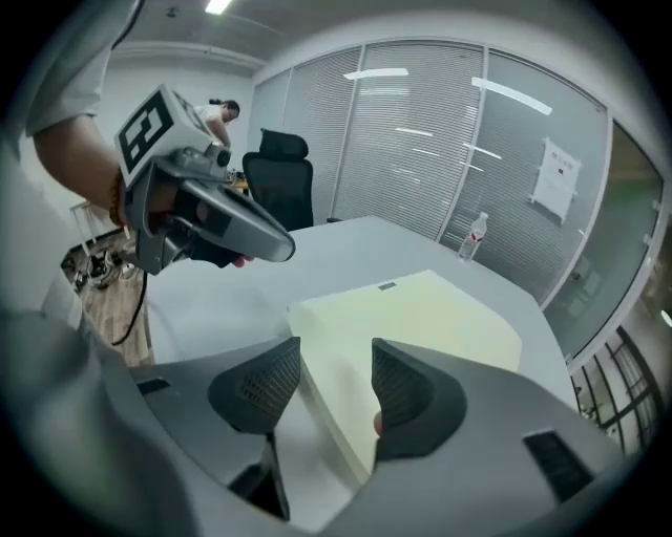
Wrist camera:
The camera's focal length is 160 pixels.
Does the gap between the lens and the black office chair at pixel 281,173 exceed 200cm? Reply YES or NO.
NO
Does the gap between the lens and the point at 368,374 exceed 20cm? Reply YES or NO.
NO
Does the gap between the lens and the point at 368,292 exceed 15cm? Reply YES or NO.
YES
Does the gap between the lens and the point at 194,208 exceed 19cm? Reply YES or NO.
NO
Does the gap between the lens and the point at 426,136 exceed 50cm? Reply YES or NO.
YES
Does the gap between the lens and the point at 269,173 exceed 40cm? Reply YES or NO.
YES
